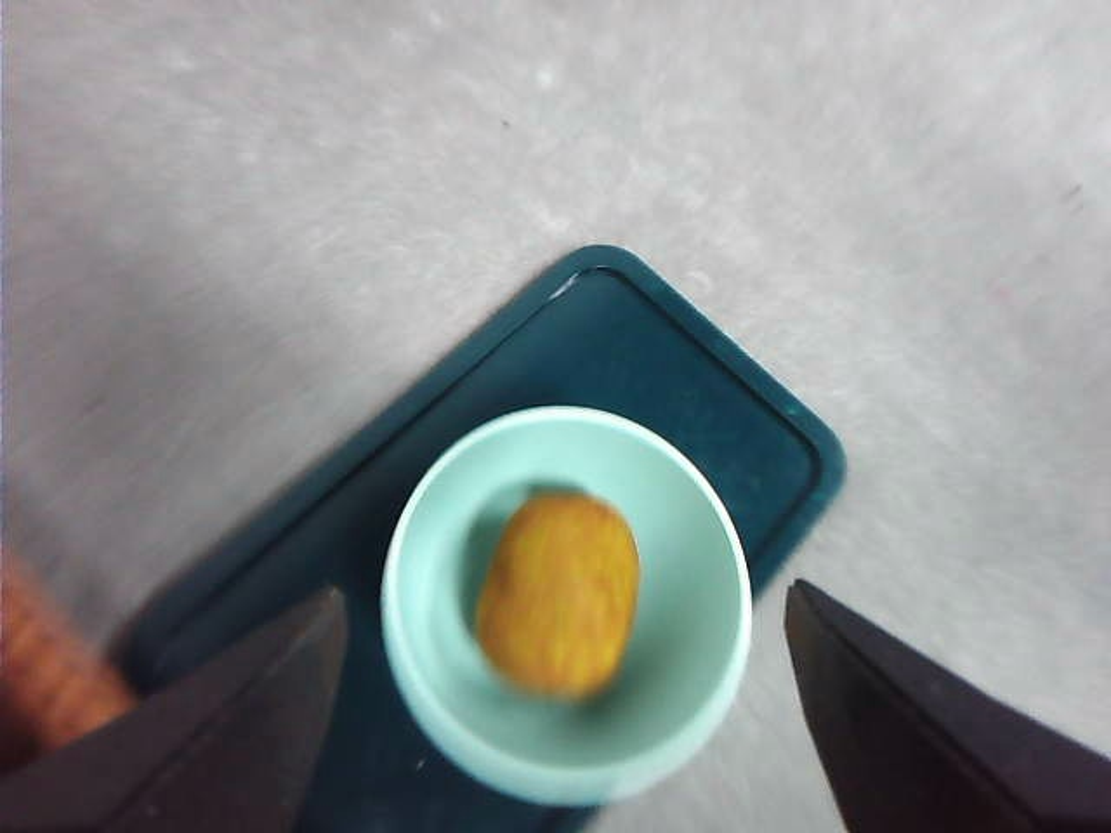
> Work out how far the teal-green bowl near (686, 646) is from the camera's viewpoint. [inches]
11.0 in
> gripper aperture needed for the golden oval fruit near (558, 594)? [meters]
0.053 m
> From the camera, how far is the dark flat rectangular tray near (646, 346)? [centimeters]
36.4 cm
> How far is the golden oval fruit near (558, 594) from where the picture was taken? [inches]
10.5 in
